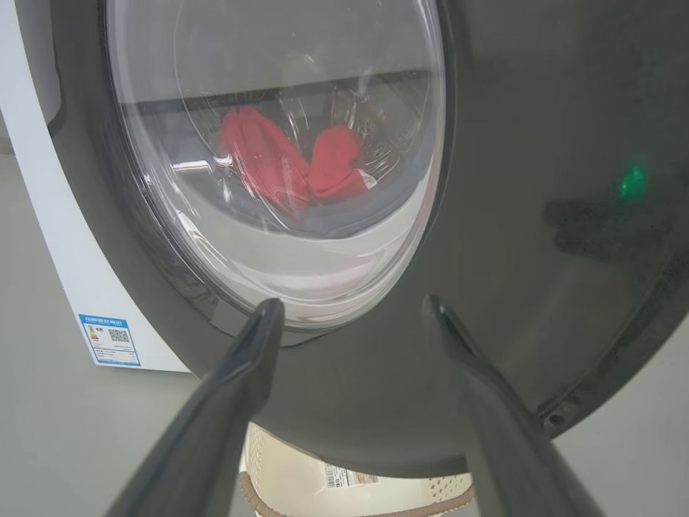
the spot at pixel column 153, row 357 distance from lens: 57 centimeters
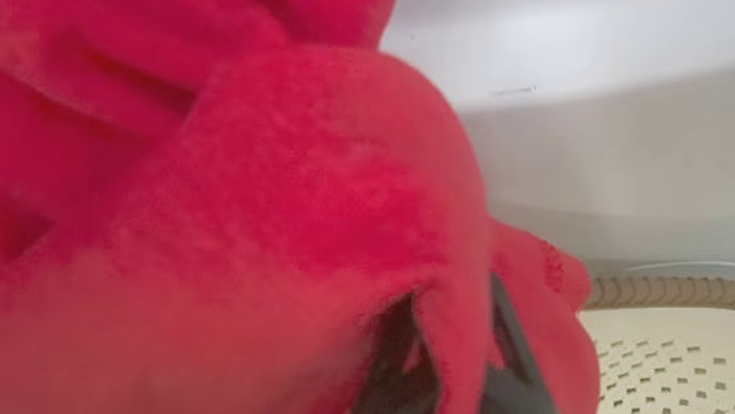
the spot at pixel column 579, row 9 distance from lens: 15 centimeters
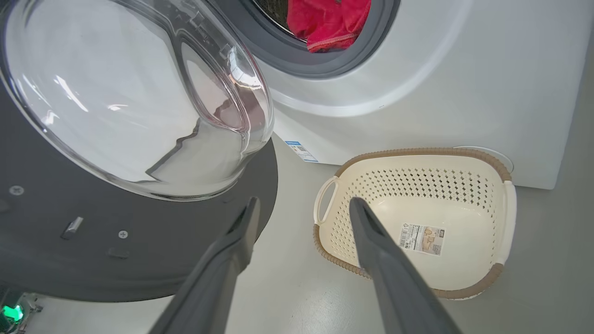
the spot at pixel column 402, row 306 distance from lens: 6 centimeters
